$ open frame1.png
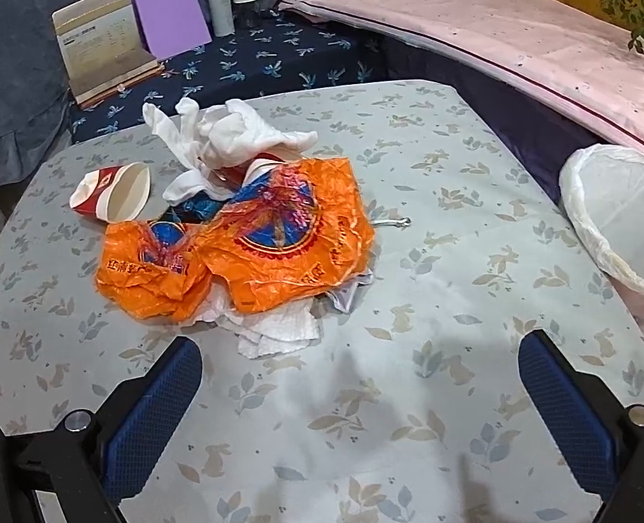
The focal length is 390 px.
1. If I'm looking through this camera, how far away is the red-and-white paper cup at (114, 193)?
Close to 357 mm.
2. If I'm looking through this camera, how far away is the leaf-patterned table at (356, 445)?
Its depth is about 224 mm.
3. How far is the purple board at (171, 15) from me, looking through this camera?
I'd say 798 mm.
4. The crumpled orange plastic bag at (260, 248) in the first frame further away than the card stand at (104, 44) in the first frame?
no
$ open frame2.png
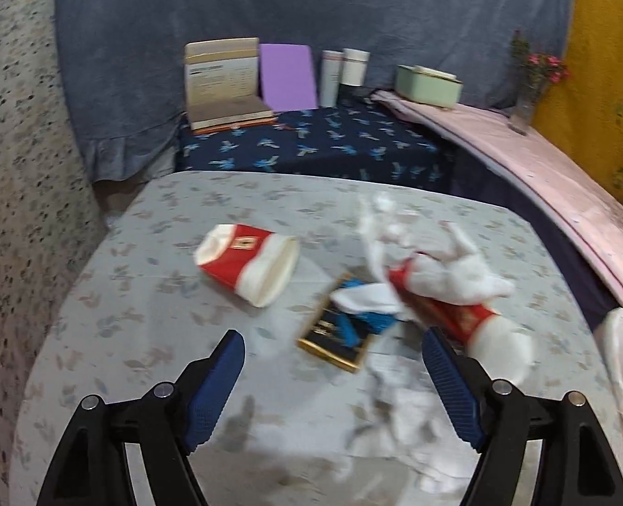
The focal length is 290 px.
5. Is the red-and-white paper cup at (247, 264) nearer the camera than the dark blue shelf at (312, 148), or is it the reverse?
Closer: the red-and-white paper cup
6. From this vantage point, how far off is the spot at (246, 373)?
About 211 mm.
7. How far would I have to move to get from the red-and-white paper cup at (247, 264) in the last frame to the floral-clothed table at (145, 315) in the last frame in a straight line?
I get 117 mm.
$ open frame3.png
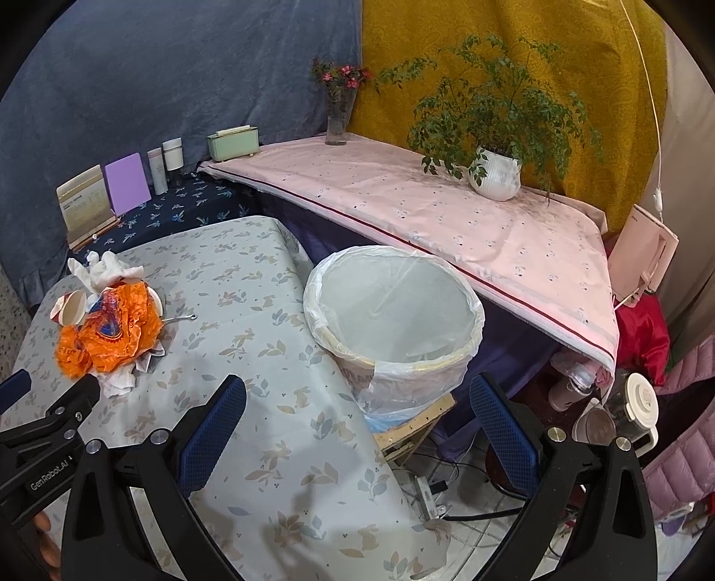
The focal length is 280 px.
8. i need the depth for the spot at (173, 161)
That's 808 mm.
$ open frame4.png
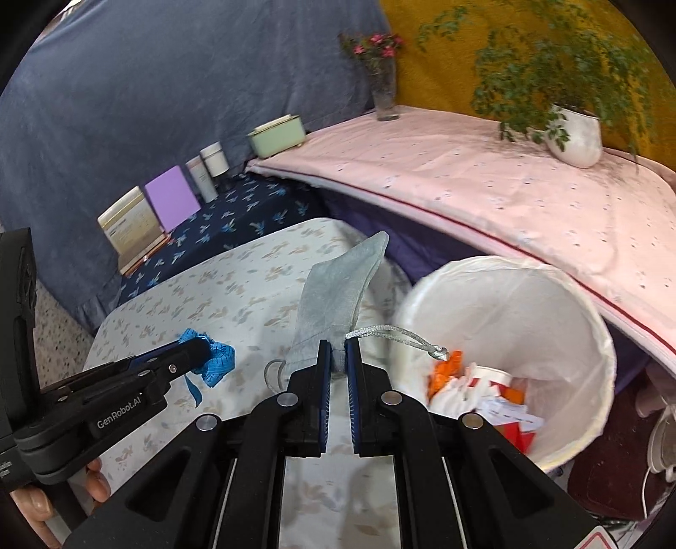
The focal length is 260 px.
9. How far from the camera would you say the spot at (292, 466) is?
Its depth is about 190 mm.
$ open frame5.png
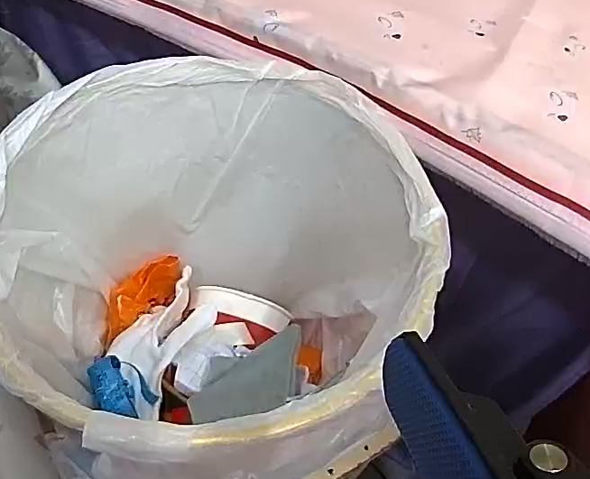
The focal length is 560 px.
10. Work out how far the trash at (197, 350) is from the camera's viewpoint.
The trash at (197, 350) sits about 381 mm away.
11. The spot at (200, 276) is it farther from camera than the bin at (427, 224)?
yes
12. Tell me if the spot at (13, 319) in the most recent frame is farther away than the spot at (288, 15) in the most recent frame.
no
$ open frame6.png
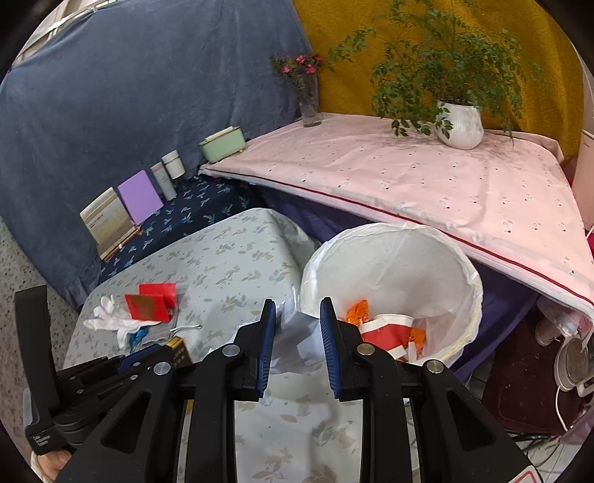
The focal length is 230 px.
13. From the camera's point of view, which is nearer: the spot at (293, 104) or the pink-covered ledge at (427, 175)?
It's the pink-covered ledge at (427, 175).
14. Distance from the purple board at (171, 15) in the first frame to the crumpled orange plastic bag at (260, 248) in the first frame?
My estimate is 872 mm.
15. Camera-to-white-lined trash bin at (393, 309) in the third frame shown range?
Roughly 534 mm.
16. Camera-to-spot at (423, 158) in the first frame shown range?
That's 403 mm.
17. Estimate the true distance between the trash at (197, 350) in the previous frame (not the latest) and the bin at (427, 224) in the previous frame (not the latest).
It comes to 192 mm.
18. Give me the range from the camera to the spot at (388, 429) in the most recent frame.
About 42 mm from the camera.
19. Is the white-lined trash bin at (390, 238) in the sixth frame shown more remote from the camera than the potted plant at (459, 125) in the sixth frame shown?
no
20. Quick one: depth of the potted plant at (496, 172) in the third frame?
The camera is 623 mm from the potted plant at (496, 172) in the third frame.
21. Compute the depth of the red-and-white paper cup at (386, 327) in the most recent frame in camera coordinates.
397 mm from the camera.
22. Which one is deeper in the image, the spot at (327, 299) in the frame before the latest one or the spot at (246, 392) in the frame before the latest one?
It would be the spot at (327, 299) in the frame before the latest one.
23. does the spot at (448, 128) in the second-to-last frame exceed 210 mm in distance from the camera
yes
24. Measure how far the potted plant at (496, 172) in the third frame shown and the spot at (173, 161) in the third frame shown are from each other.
They're about 1140 mm apart.
